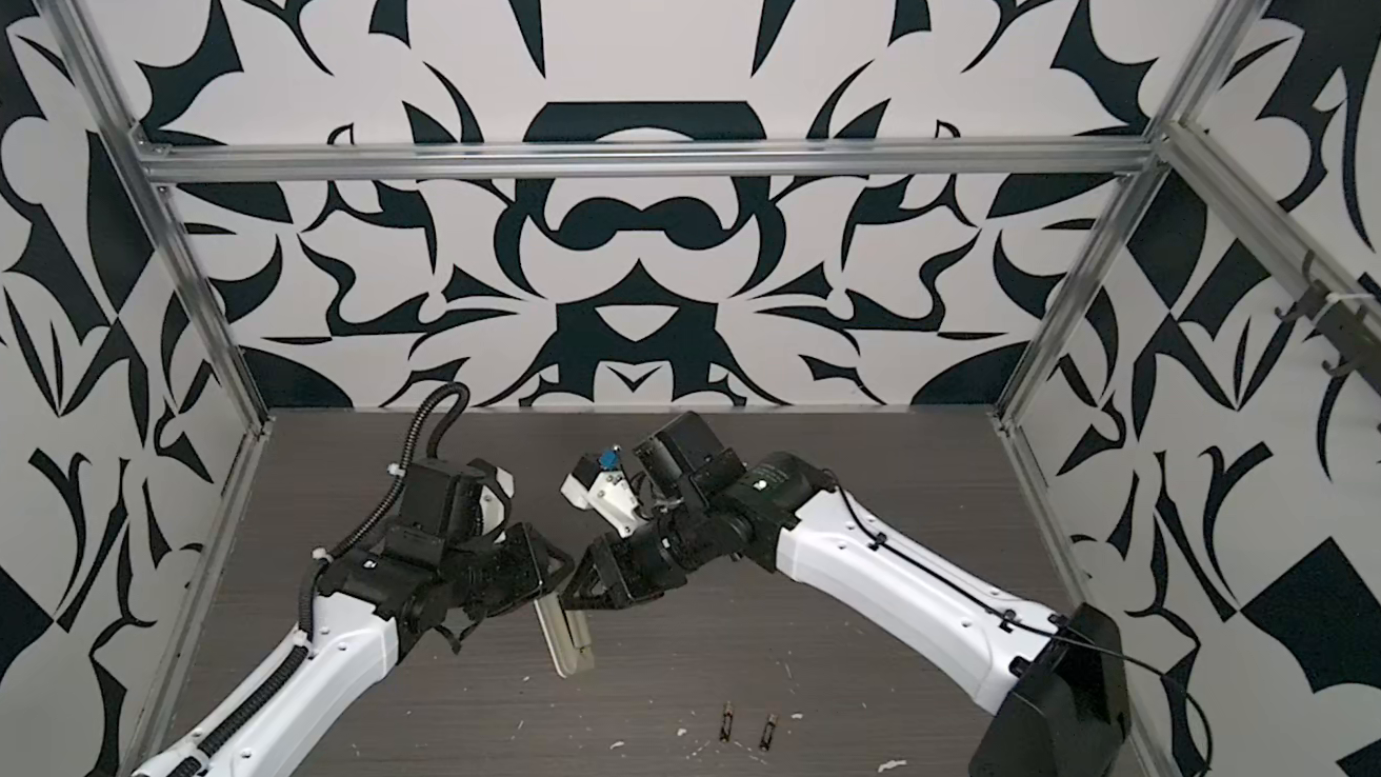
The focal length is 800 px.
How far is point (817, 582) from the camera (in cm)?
57.8
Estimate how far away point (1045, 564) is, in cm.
106.1
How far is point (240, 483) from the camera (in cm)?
121.1
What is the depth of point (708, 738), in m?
0.901
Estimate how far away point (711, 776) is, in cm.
88.0
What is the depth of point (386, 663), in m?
0.566
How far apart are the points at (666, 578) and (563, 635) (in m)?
0.130
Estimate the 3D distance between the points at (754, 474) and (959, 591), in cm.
16.8
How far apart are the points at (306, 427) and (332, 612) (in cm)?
73.8
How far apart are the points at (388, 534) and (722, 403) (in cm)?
75.1
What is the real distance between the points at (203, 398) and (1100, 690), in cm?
111.8
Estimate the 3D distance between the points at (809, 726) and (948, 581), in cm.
44.5
